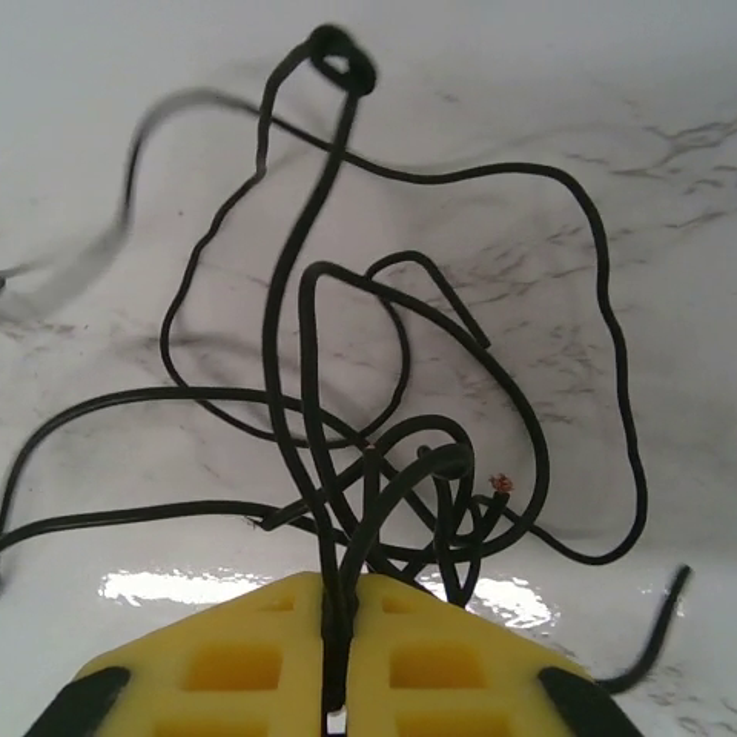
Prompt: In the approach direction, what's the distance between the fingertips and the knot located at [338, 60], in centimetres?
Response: 7.7 cm along the approach axis.

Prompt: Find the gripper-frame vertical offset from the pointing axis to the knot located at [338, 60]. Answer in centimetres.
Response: Move 7.6 cm up.

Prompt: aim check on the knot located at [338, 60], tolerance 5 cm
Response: no

